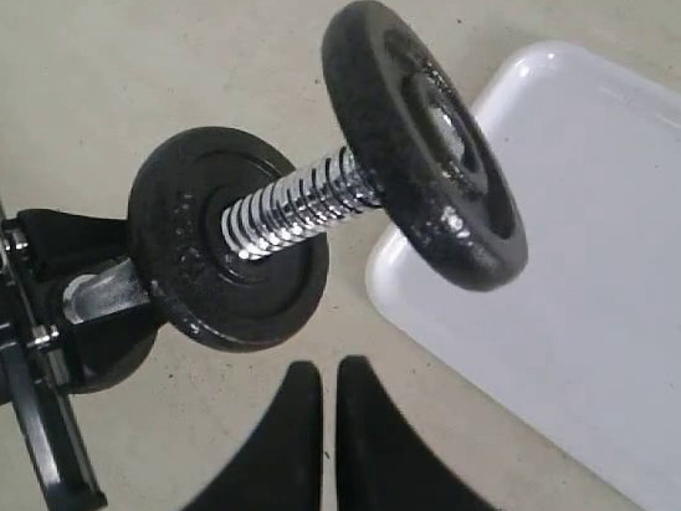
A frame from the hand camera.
Q1. Compute the depth of the spot at pixel (124, 463) in camera coordinates. A rough figure will do. Write numbers in words.
A1. Forty-one centimetres

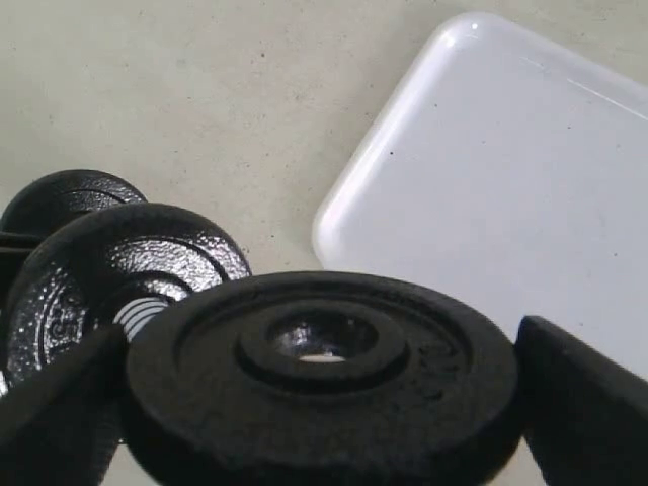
Q2. Compute the depth of the spot at pixel (321, 179) in camera coordinates. A rough figure will do. Write numbers in words.
A2. Thirty-five centimetres

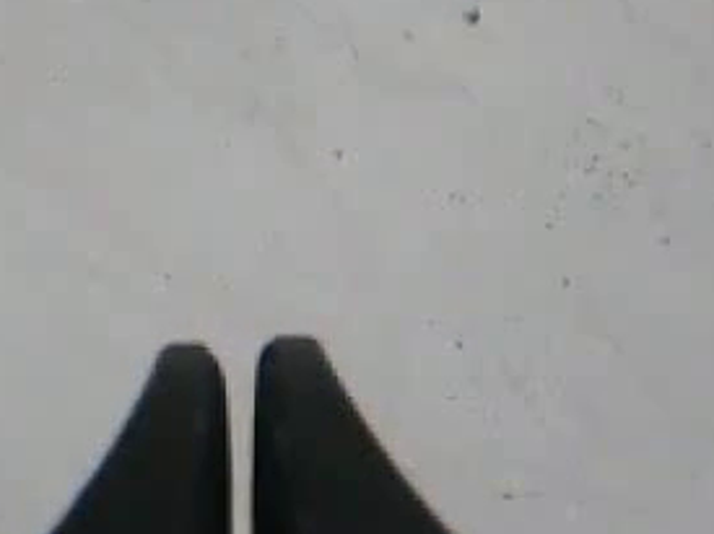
Q3. Compute the depth of the spot at pixel (660, 29) in camera coordinates. A rough figure will do. Write numbers in words.
A3. Twenty centimetres

